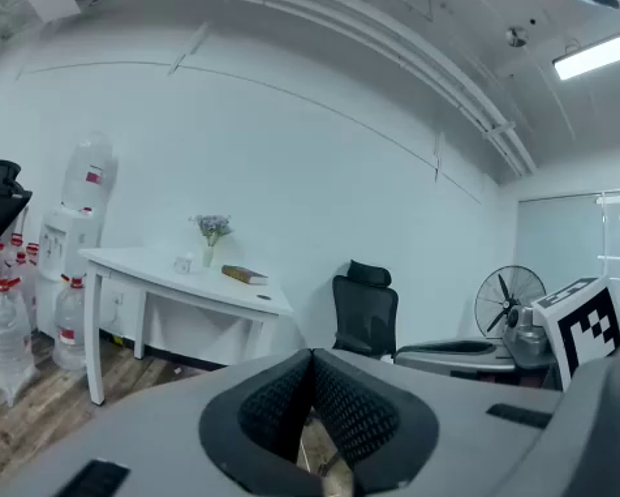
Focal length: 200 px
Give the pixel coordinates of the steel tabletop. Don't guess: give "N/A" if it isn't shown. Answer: N/A
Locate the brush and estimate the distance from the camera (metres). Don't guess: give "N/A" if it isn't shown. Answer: N/A
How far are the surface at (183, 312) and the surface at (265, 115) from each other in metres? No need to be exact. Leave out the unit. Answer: 1.6
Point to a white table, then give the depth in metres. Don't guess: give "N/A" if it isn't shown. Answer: (153, 274), 0.6 m
